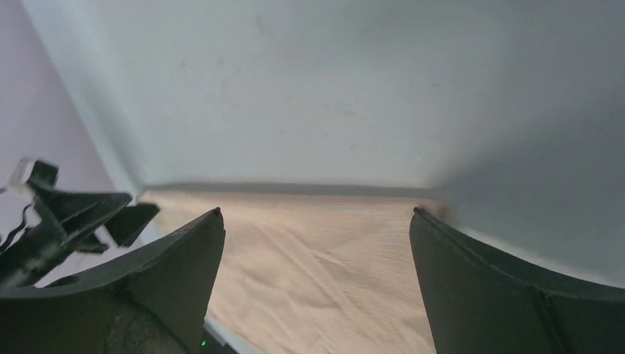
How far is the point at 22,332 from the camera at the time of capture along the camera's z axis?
50 mm

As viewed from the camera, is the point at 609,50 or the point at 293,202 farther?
the point at 293,202

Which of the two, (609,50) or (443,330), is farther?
(443,330)

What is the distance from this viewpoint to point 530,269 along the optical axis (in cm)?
8.1

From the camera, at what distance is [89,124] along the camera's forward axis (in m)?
0.62

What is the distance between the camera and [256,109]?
20.9 centimetres

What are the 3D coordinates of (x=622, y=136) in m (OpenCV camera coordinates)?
(0.085, -0.011, 0.089)

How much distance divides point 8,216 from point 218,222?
0.76m

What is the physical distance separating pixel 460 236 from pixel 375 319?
0.431 feet

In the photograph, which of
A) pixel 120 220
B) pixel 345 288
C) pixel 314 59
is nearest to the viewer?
pixel 314 59

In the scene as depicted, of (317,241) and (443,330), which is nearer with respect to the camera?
(443,330)

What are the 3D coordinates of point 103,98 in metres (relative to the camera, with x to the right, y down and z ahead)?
(-0.289, -0.109, 0.464)

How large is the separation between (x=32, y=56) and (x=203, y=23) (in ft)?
2.12

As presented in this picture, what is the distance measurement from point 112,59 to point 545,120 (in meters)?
0.41

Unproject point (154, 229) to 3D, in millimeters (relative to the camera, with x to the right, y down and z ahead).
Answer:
(-282, 94, 597)

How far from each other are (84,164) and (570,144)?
850mm

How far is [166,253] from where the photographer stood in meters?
0.09

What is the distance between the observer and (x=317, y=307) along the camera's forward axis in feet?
0.88

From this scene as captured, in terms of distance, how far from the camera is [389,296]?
0.635 feet

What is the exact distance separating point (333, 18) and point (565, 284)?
0.403 feet

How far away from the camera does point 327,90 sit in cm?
16.0

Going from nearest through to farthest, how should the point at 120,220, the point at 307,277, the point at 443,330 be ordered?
the point at 443,330 < the point at 307,277 < the point at 120,220

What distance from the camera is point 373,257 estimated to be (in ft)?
0.62
